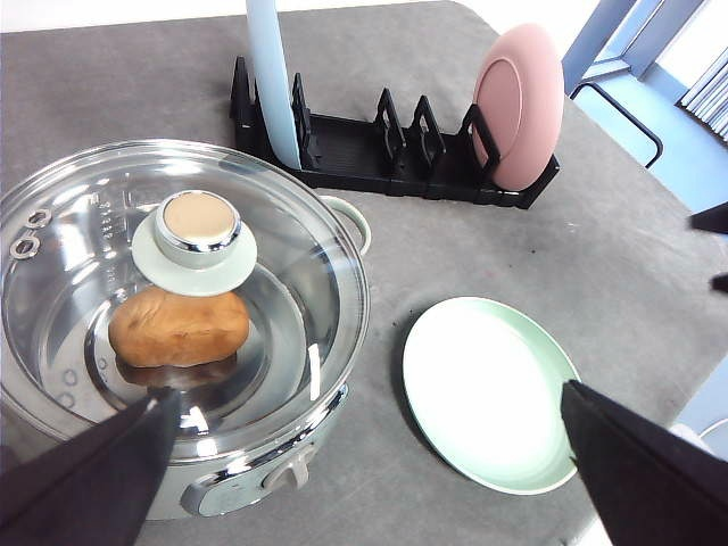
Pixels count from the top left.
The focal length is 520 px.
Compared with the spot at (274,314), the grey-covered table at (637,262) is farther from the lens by 28.9 centimetres.
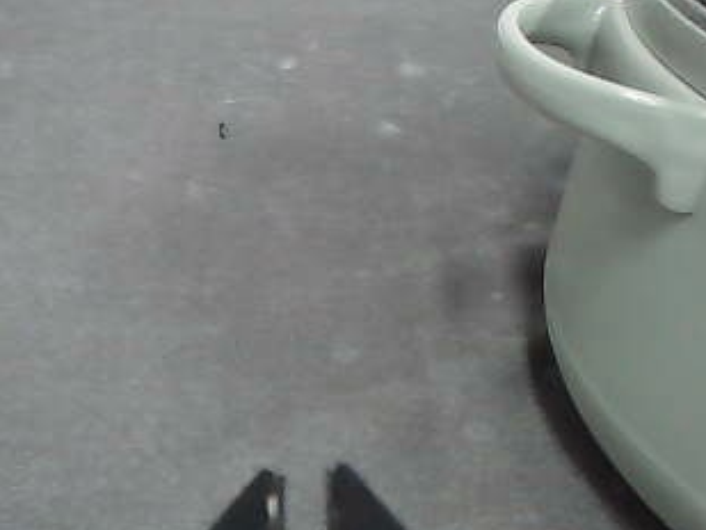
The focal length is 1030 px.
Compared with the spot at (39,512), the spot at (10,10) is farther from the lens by 30.0 centimetres.
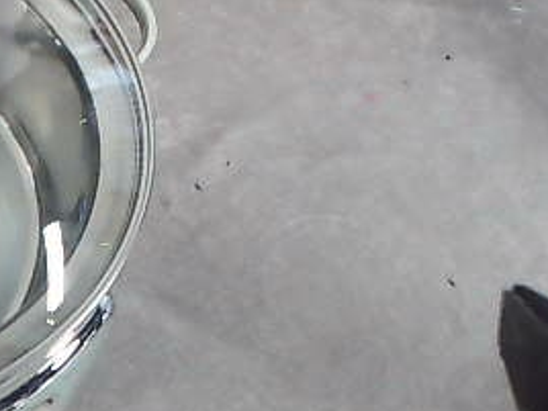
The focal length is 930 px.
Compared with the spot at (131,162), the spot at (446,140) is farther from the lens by 28.2 centimetres.
